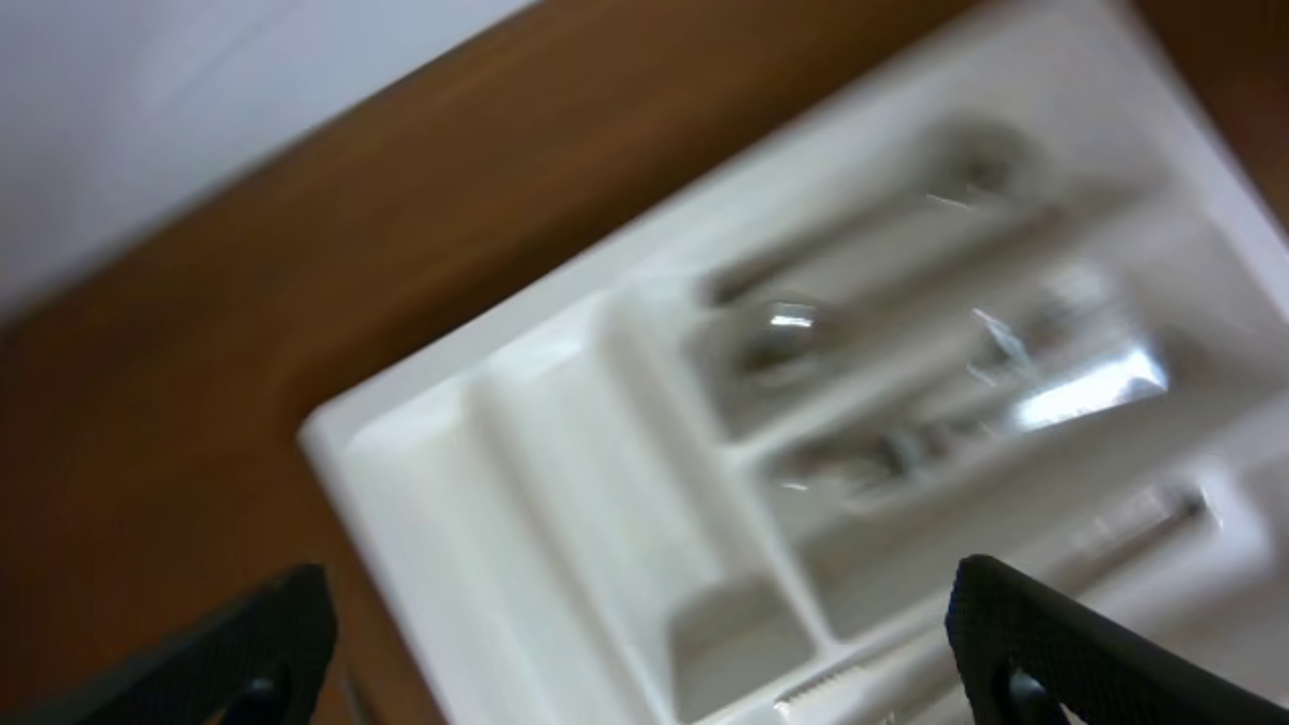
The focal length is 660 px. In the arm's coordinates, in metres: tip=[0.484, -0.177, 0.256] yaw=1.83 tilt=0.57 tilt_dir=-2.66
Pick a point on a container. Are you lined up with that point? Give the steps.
Container: at (544, 502)
Where the gripper would land: (710, 473)
Error right in the image: about -0.091 m
Error up in the image: about -0.018 m
Image right, in the arm's axes = (cos(yaw), sin(yaw)) = (cos(1.83), sin(1.83)) = (-0.256, 0.967)
Image up, in the arm's axes = (-sin(yaw), cos(yaw)) = (-0.967, -0.256)
Move = error right * image right + error up * image up = -0.091 * (-0.256, 0.967) + (-0.018) * (-0.967, -0.256) = (0.041, -0.083) m
Goal = tip + move = (0.484, -0.177) + (0.041, -0.083) = (0.525, -0.260) m
Length of the move = sqrt(0.041^2 + (-0.083)^2) = 0.093 m
Lined up (within 0.02 m)? 0.093 >= 0.02, so no
